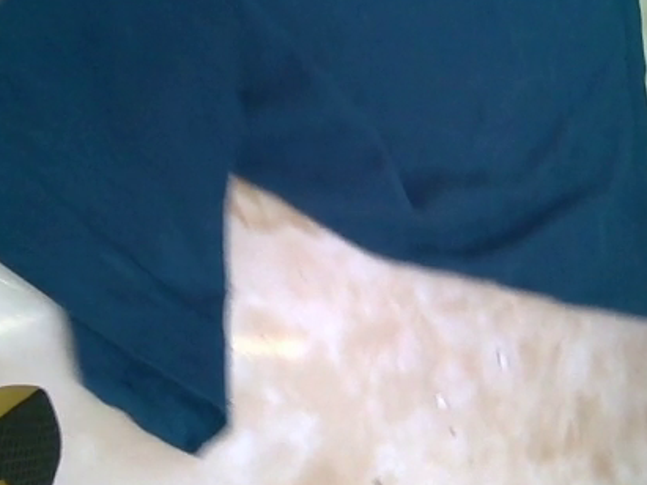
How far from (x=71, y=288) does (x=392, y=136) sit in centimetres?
15.2

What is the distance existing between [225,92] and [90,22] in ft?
0.167

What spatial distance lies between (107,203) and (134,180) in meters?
0.012

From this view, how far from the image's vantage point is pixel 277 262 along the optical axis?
251mm

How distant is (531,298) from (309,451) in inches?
6.50

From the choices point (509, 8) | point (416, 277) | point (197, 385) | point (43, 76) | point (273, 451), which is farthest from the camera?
point (509, 8)

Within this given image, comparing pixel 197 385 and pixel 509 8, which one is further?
pixel 509 8

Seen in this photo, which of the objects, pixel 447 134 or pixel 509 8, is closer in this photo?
pixel 447 134

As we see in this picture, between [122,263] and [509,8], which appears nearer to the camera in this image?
[122,263]

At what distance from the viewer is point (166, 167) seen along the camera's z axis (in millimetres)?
211

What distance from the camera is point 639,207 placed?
433 millimetres

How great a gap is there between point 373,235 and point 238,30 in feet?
0.335

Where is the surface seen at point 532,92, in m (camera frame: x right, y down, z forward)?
(0.126, -0.090, 0.359)

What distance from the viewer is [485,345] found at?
0.323m

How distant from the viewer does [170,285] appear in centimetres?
21.5

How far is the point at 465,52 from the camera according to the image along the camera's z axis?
0.320 m

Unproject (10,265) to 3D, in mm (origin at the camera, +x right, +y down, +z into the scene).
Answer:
(-92, 6, 186)

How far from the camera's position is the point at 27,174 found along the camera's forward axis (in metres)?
0.186

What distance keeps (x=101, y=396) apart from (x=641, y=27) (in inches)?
18.22

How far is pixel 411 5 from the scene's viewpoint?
295 mm

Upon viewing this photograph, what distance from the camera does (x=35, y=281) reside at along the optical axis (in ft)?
0.621

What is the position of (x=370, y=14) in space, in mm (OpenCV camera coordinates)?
(22, -104, 277)

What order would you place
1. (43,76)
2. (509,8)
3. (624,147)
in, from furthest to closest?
1. (624,147)
2. (509,8)
3. (43,76)
